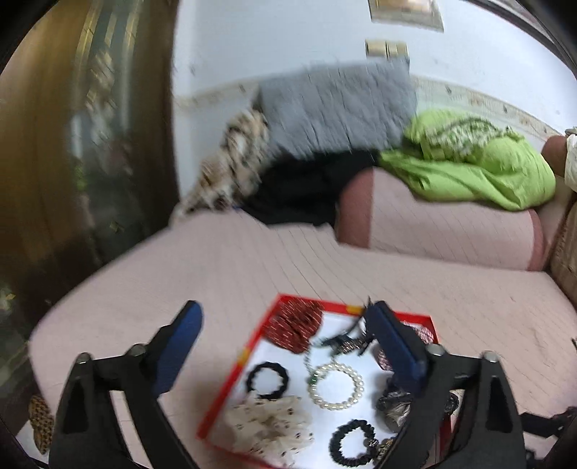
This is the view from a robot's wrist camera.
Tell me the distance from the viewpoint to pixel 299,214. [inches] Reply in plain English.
In camera coordinates, pixel 299,214 has a depth of 27.2 in.
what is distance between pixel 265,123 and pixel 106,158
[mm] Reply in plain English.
From pixel 265,123 to pixel 106,158 it is 685 mm.
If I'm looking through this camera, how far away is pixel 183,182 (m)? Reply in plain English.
The range from the camera to pixel 183,182 is 1.063 m.
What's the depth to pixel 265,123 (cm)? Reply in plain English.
In this image, the depth of pixel 265,123 is roughly 72.3 cm.
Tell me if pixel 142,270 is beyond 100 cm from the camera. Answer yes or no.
No.
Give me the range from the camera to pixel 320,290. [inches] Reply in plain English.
Measured from the camera, pixel 320,290 is 16.5 in away.
